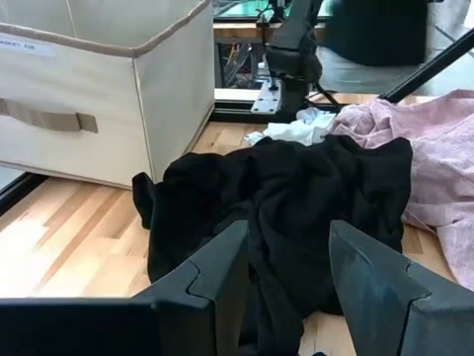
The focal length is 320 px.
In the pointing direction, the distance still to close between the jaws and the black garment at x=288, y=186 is 23.1cm.
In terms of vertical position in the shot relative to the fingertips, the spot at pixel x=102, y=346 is further down.
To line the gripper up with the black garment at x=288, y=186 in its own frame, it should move 1.6cm right and 6.9cm down.
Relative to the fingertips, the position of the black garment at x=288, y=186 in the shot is higher.
